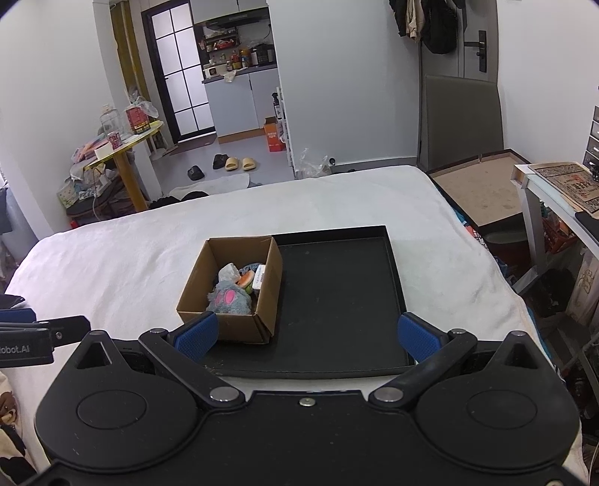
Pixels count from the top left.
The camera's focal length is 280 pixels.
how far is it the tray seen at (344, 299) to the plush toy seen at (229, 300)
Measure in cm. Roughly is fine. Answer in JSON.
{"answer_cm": 21}
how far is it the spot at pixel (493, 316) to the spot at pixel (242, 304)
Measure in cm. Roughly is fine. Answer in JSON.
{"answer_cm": 45}
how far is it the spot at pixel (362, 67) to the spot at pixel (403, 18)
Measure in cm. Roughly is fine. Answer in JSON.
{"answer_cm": 44}
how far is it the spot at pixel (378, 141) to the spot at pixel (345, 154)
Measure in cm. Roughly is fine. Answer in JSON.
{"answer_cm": 25}
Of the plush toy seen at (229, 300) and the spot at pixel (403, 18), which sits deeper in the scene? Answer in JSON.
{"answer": "spot at pixel (403, 18)"}
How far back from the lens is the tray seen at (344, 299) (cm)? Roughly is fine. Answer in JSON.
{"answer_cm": 52}
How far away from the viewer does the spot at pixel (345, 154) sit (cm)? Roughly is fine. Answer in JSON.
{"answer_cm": 180}
